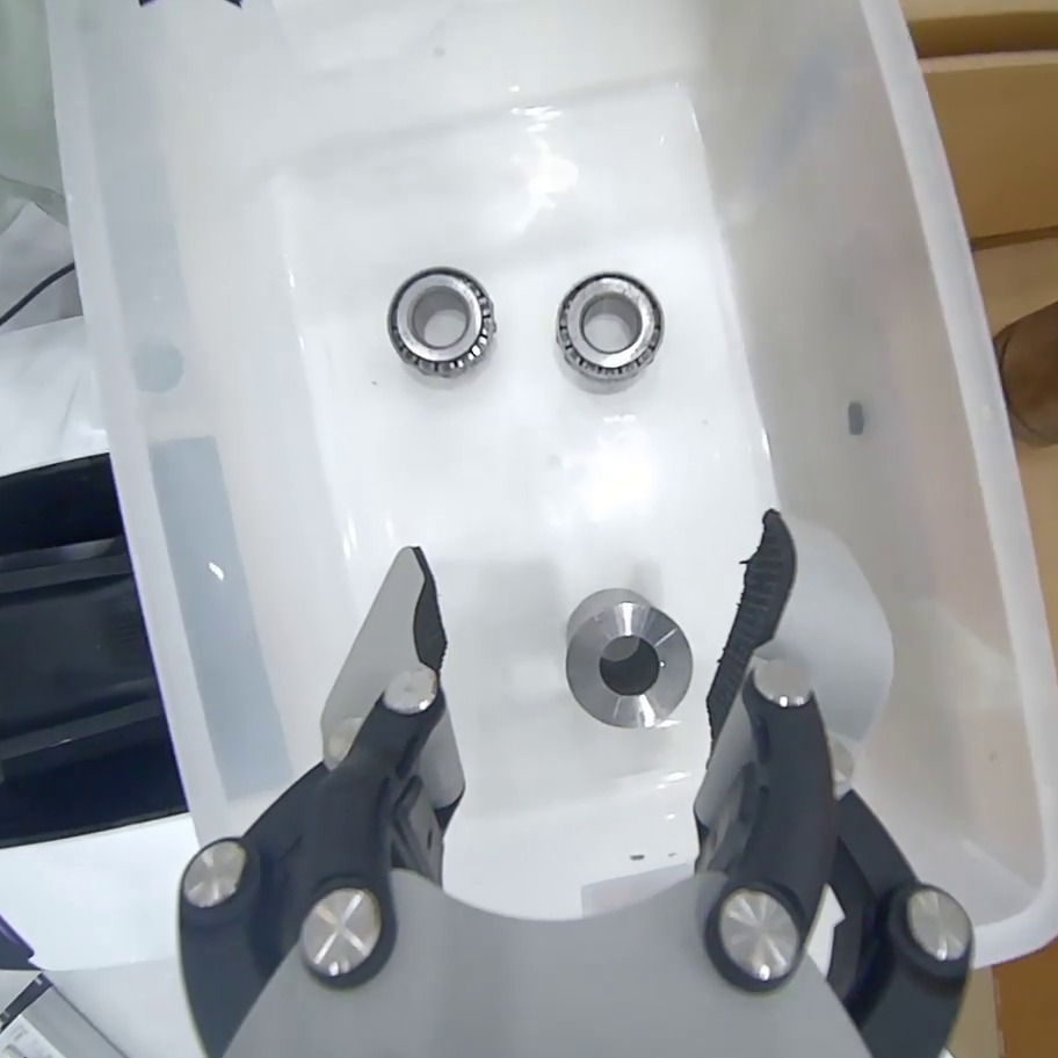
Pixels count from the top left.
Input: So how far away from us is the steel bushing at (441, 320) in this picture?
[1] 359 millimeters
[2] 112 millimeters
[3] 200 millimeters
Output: 3
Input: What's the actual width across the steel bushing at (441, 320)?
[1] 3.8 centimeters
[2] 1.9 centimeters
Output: 1
